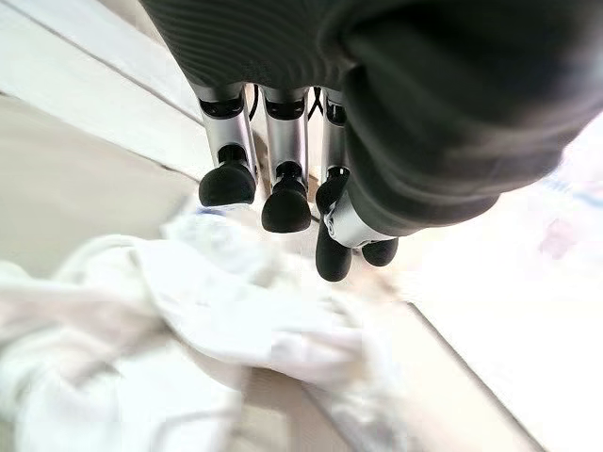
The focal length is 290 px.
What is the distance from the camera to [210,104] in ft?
0.355

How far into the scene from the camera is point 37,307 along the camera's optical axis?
123mm

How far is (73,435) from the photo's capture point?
0.348ft

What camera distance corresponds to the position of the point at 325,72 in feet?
0.231

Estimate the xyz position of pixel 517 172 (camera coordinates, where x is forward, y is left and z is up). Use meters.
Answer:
(0.061, -0.043, 0.014)

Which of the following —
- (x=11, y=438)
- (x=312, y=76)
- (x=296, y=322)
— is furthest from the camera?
(x=296, y=322)

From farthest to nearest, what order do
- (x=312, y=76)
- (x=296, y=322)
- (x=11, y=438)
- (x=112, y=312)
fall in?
1. (x=296, y=322)
2. (x=112, y=312)
3. (x=11, y=438)
4. (x=312, y=76)

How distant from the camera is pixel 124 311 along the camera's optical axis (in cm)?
14.8

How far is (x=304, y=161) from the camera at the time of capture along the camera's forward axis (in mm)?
143

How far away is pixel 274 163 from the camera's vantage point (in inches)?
5.58

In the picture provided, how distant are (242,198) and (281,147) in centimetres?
3.3

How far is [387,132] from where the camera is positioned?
0.056 meters

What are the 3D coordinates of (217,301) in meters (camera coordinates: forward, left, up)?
(0.198, 0.061, -0.040)

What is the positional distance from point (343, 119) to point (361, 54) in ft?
0.220

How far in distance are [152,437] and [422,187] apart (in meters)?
0.137

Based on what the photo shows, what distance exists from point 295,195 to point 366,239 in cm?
4.4

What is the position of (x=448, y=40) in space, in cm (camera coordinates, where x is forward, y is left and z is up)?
(4.3, -2.1, 3.0)

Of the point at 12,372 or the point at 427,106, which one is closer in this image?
the point at 427,106

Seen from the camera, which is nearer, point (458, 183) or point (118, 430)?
point (458, 183)

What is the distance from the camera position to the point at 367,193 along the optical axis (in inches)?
2.83

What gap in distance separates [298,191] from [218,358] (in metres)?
0.103

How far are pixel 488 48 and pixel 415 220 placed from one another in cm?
3.8
